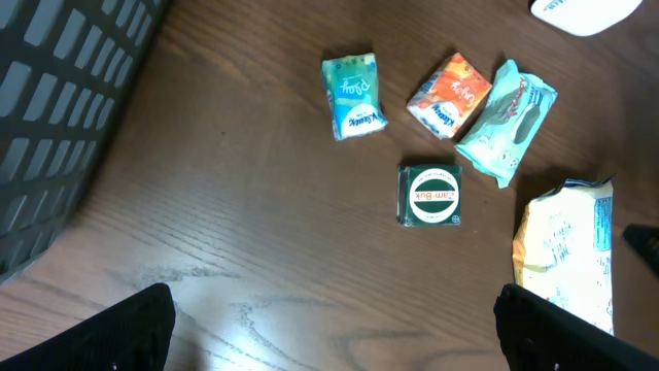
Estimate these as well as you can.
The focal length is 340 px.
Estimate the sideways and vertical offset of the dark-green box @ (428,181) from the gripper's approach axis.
It's 3.9 in to the right and 2.9 in down in the gripper's frame.

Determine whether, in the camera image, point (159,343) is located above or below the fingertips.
In the camera image, point (159,343) is below the fingertips.

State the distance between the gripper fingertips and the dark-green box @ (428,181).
Estimated at 10.5 in.

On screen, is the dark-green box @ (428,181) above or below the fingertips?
The dark-green box @ (428,181) appears above the fingertips in the photo.

